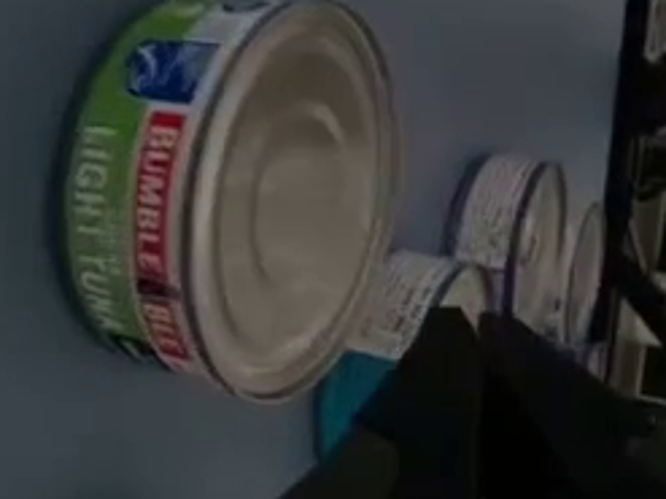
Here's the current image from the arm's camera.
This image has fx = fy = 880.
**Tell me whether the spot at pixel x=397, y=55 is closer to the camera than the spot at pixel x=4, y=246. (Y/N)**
N

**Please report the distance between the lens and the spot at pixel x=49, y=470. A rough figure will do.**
approx. 18 cm

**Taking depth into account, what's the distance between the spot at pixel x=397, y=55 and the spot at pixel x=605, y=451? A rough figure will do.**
approx. 23 cm

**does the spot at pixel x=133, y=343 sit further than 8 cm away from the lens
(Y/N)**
Y

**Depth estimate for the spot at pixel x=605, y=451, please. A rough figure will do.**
approx. 7 cm

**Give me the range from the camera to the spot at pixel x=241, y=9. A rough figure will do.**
approx. 18 cm

